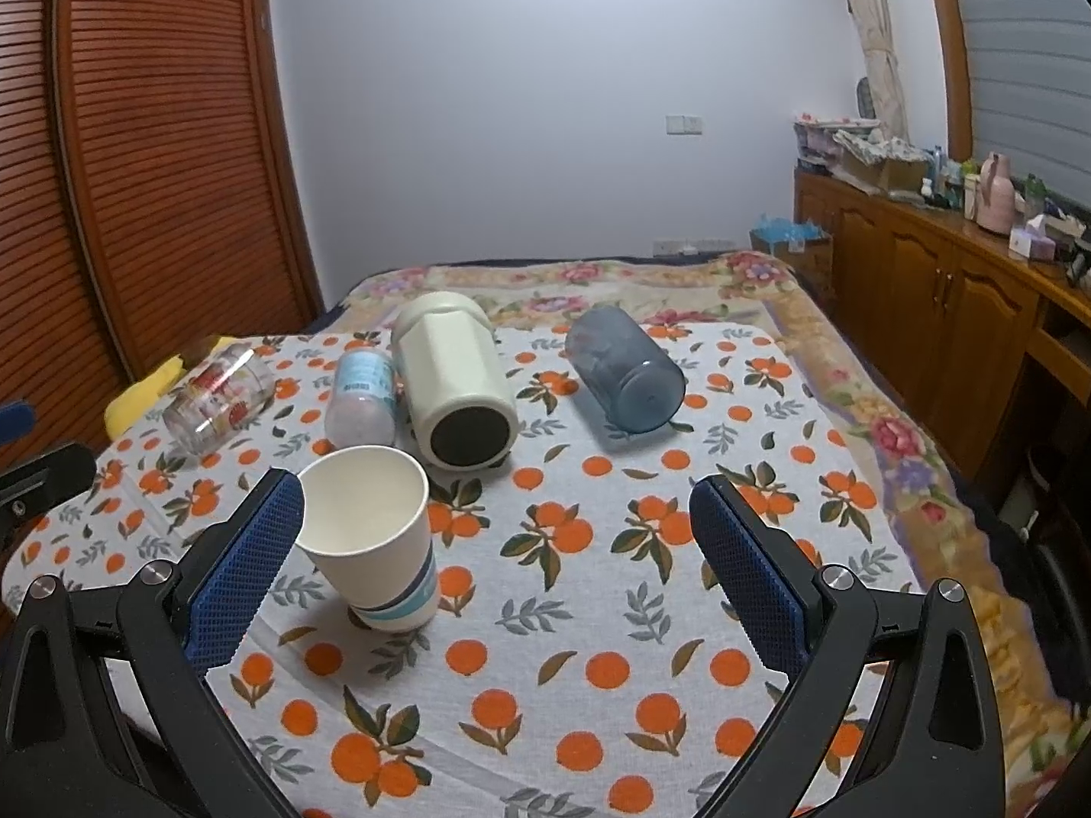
[INFO] width across the blue tumbler near (x=624, y=380): 62 millimeters.
[INFO] the cream jar near (x=453, y=384) distance to camera: 303 millimeters.
[INFO] the blue tumbler near (x=624, y=380) camera depth: 320 millimeters.
